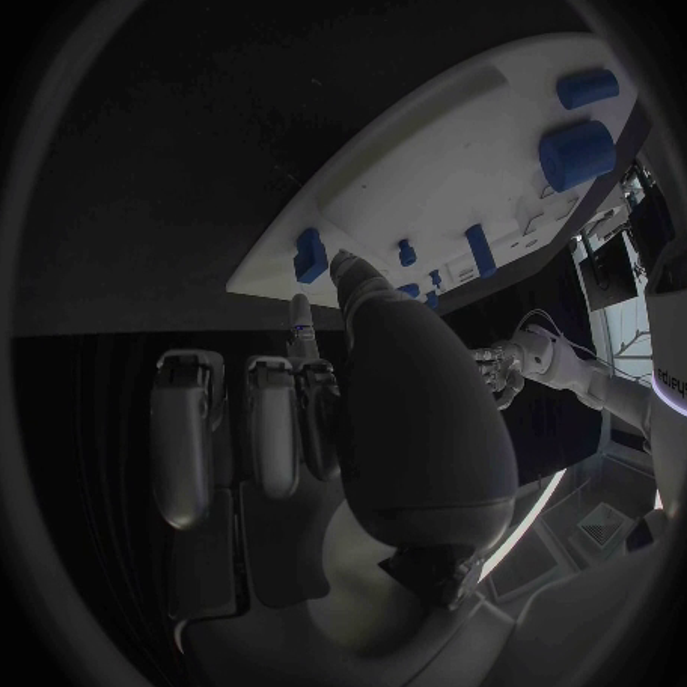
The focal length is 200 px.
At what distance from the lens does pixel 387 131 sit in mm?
75

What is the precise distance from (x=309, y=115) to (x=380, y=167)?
3.9 centimetres

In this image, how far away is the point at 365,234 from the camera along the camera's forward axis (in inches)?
5.03

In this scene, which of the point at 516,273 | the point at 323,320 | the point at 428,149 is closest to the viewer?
the point at 428,149

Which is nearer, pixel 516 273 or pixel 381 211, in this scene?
pixel 381 211

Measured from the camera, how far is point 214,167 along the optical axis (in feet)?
0.241

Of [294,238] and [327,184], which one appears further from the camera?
[294,238]

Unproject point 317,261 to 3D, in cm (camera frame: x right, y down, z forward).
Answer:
(-1.7, -4.2, 12.3)

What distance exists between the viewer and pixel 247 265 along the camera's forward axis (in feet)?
0.475

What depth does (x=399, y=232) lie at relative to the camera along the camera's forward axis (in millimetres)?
136

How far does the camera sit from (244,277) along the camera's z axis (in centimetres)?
15.7

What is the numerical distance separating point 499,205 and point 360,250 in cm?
14.4

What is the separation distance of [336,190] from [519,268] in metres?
0.566

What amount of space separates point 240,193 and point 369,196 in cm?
7.3

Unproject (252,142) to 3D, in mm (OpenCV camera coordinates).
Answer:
(-43, -76, 71)

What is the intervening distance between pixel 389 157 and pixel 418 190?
32 mm

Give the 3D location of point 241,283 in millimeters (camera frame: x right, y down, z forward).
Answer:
(-90, -42, 163)

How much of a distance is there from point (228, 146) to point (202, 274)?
3.93 inches

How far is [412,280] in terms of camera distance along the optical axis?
0.279 metres

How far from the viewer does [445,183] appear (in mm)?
96

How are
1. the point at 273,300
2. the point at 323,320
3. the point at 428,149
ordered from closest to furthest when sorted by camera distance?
1. the point at 428,149
2. the point at 273,300
3. the point at 323,320

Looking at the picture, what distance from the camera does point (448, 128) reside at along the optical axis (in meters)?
0.064

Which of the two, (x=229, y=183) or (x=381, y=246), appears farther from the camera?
(x=381, y=246)
